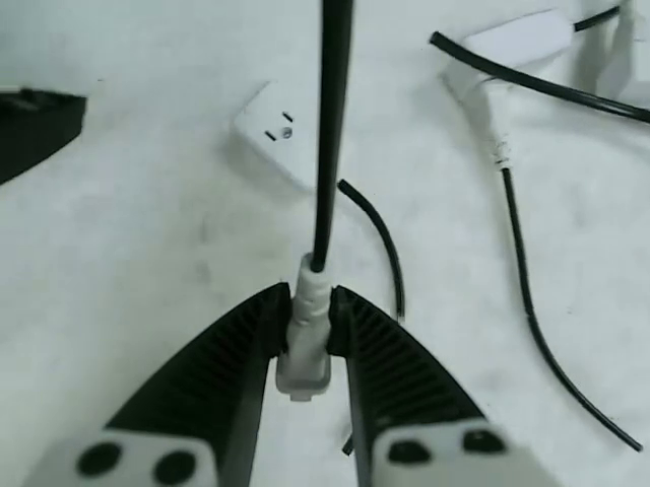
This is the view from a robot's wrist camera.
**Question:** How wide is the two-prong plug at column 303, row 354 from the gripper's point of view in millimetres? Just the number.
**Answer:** 12

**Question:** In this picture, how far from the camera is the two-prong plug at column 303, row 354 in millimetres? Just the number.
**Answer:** 130

